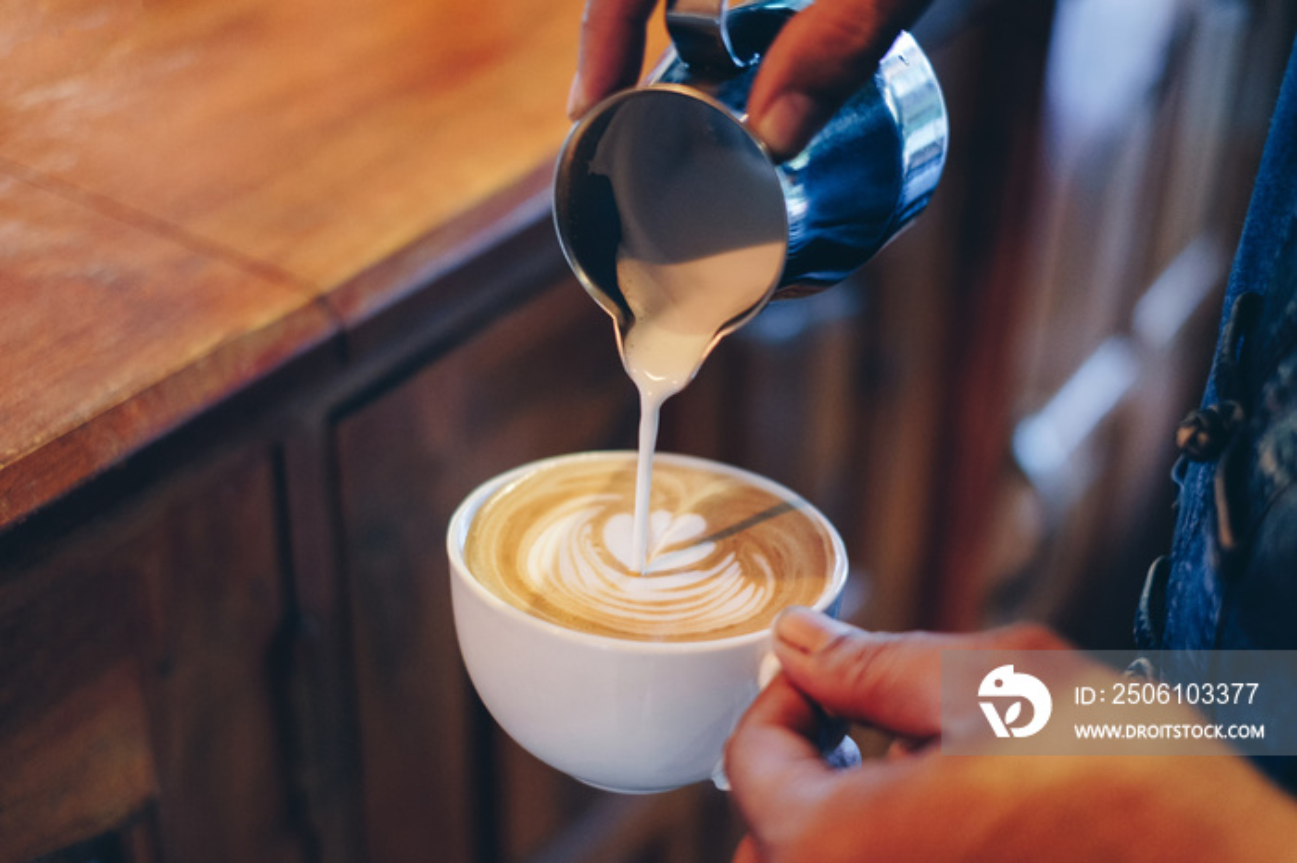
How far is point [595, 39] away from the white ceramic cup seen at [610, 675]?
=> 17.1 centimetres.
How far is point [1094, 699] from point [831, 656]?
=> 6.5 centimetres.
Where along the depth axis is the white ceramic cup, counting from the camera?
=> 50.5 centimetres.
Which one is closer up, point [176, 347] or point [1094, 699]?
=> Point [1094, 699].
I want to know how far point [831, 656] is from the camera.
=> 47.5 centimetres.
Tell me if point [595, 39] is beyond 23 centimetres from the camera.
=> Yes.
